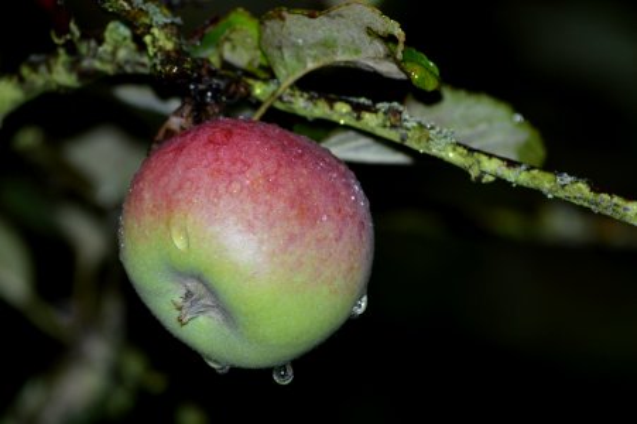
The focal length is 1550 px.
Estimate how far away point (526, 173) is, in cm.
39.6
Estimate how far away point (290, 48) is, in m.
0.419
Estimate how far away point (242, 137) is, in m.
0.397
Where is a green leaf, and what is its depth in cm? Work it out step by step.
Pixel: (483, 125)
Opposite edges: (408, 98), (544, 150)
Size in pixels = √((544 − 408)² + (150 − 98)²) = 146 px
Real size ≈ 4.2 cm
Distance = focal length × real size / size in pixels = 1550 × 4.2 / 146 = 44.6 cm
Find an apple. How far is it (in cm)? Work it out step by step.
Pixel: (247, 242)
Opposite edges: (137, 171), (355, 310)
Size in pixels = √((355 − 137)² + (310 − 171)²) = 259 px
Real size ≈ 6.5 cm
Distance = focal length × real size / size in pixels = 1550 × 6.5 / 259 = 38.9 cm
